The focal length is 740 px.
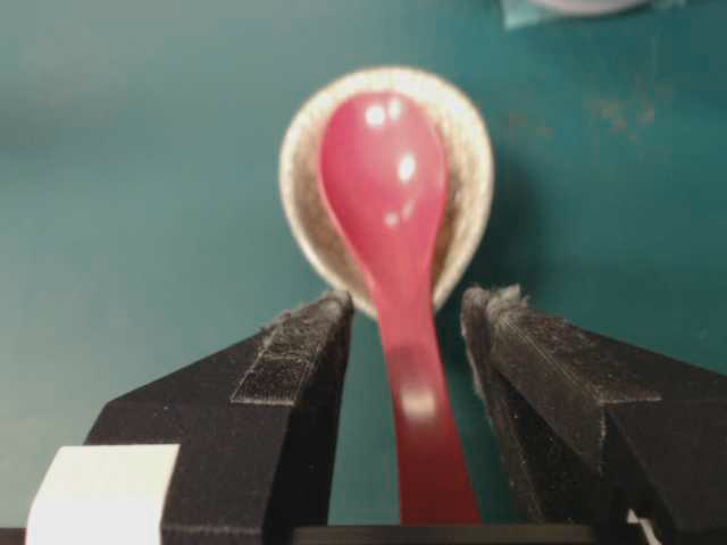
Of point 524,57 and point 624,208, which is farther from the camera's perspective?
point 524,57

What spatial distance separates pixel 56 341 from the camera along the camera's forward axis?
239mm

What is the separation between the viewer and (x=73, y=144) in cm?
28.6

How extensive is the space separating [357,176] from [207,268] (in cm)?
6.3

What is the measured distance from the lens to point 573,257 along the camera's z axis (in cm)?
22.8

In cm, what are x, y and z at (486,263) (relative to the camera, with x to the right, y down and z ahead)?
(4.0, -0.6, 23.1)

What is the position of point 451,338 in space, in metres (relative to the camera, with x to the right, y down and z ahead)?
(0.027, 0.016, 0.219)

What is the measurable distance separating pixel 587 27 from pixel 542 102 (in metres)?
0.041

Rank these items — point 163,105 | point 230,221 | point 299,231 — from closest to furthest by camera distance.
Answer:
point 299,231 → point 230,221 → point 163,105

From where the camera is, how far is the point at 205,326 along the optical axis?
235 millimetres

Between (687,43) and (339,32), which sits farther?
(339,32)

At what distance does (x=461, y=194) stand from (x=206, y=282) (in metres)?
0.088

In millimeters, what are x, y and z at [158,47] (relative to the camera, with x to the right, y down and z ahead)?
(-84, -99, 310)

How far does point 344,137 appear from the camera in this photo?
0.739ft

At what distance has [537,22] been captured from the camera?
0.282 m

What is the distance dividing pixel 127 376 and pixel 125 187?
0.253 feet

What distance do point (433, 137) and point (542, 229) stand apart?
4.8 centimetres

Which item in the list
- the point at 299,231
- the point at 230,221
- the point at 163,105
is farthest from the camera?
the point at 163,105

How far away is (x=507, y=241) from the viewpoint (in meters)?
0.234

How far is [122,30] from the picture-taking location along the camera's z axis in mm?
319

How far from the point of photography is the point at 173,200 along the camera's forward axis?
264 millimetres

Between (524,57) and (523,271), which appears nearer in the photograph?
(523,271)

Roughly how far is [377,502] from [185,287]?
0.315 feet
